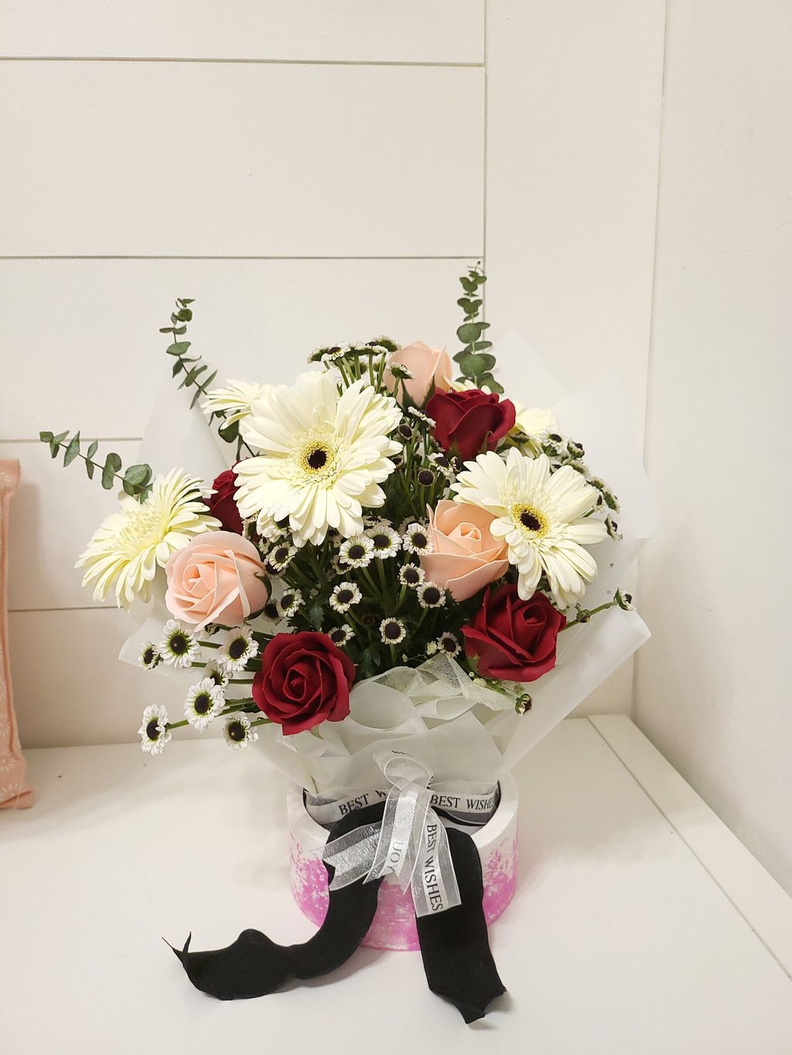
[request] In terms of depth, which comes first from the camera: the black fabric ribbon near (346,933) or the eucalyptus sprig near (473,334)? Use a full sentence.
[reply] In this photo, of the black fabric ribbon near (346,933) and the eucalyptus sprig near (473,334), the one closer to the camera is the black fabric ribbon.
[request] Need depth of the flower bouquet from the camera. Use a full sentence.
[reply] The camera is separated from the flower bouquet by 0.589 m.
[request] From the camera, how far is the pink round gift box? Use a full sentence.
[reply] Judging by eye, the pink round gift box is 0.600 m from the camera.
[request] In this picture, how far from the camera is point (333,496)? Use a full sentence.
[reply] Point (333,496) sits 0.540 m from the camera.
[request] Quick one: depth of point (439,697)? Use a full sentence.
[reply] Point (439,697) has a depth from the camera of 0.584 m.
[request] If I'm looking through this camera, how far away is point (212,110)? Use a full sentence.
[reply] The camera sees point (212,110) at a depth of 0.764 m.
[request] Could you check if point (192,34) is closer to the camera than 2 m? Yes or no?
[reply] yes
